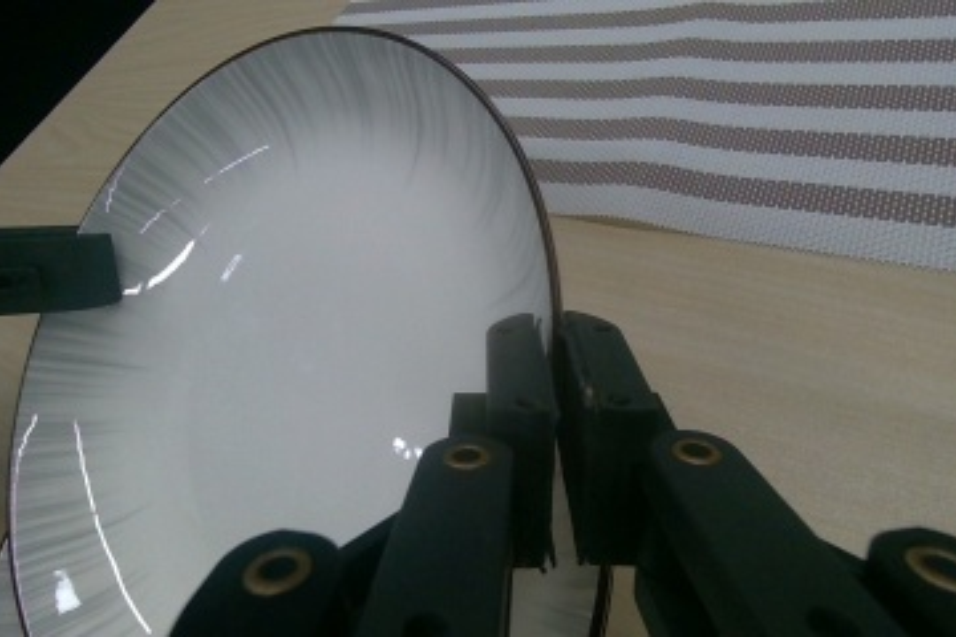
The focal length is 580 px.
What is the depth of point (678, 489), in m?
0.06
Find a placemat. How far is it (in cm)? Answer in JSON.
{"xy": [821, 126], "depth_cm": 19.4}
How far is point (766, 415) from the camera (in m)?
0.16
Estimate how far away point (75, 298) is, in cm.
17.7
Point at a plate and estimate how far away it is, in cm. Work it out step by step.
Location: (319, 205)
Edge pixels: (22, 604), (475, 87)
Apparent size = √((475 - 22)² + (604 - 87)²) = 687 px
Physical size ≈ 19.1 cm
Distance from the camera = focal length × physical size / apparent size = 580 × 19.1 / 687 = 16.1 cm
